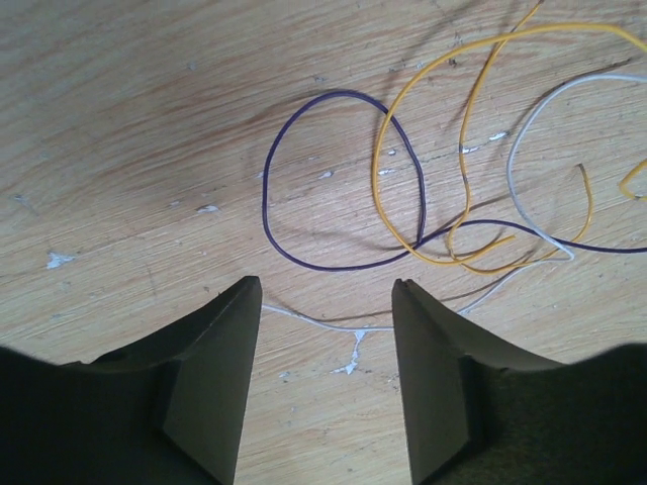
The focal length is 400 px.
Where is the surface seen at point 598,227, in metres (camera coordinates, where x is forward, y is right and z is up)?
(0.218, 0.153, 0.009)

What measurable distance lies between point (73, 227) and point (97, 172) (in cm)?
2.8

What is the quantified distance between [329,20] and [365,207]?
0.078 metres

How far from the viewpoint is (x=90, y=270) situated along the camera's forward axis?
0.172 m

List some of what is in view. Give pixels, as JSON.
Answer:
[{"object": "pale strand", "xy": [334, 328]}]

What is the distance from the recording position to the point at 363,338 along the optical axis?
22.9 cm

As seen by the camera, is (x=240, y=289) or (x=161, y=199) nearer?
(x=240, y=289)

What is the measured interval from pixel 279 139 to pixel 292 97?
17 mm

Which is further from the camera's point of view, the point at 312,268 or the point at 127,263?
the point at 312,268

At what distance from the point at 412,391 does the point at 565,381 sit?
0.067 m

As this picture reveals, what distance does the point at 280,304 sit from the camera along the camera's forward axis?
203 millimetres

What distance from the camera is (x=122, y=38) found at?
0.129 metres

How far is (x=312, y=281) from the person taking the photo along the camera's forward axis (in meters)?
0.199

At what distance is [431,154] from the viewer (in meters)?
0.173

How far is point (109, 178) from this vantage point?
15.2 cm

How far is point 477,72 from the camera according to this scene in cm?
15.8

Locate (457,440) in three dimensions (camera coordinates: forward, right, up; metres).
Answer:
(0.069, 0.024, -0.035)

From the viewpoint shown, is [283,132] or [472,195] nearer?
[283,132]
